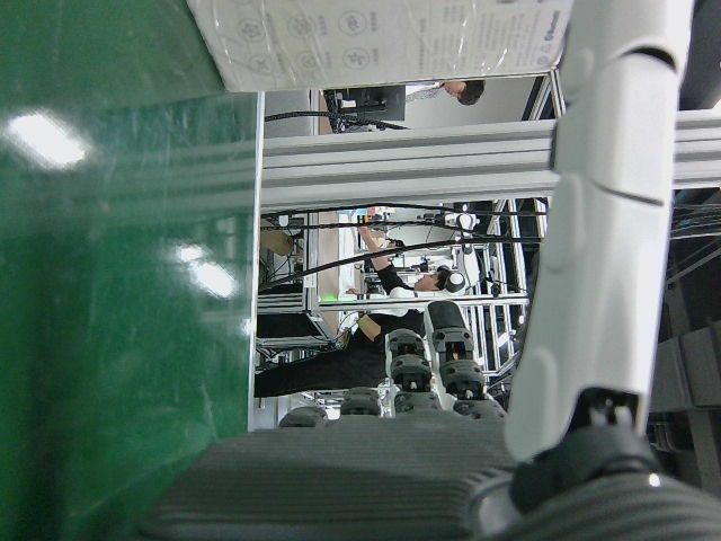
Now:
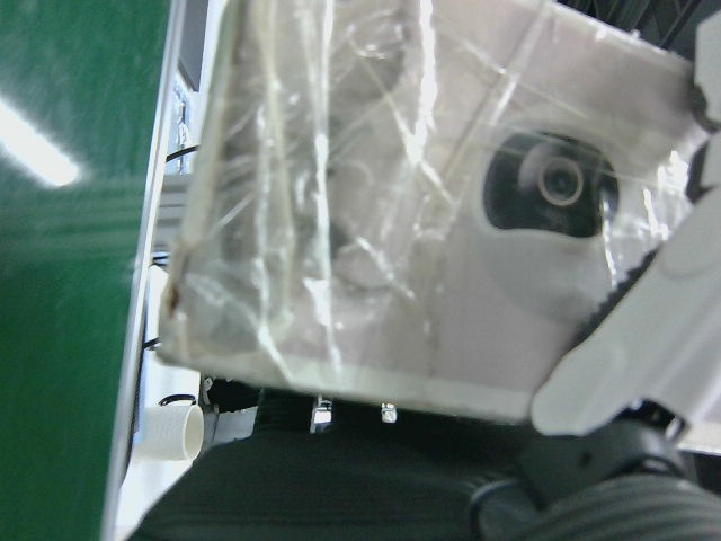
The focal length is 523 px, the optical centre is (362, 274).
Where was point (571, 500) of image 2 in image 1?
on the gripper
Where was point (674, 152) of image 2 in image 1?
out of view
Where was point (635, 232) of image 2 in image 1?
out of view
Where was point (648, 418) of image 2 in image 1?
on the gripper
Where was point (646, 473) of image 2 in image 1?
on the gripper
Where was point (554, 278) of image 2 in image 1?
out of view
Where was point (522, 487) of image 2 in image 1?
on the gripper
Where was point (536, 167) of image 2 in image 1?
out of view
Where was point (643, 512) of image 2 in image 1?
on the gripper
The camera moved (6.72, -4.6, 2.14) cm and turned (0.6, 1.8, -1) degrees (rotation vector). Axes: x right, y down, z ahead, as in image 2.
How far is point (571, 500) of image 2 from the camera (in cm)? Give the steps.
Same point in image 1: it moves with the camera, so can't triangulate
Depth by eye ≈ 7.3 cm
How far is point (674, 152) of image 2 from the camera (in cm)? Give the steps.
Same point in image 1: out of view, so can't triangulate
Depth by eye ≈ 12.3 cm
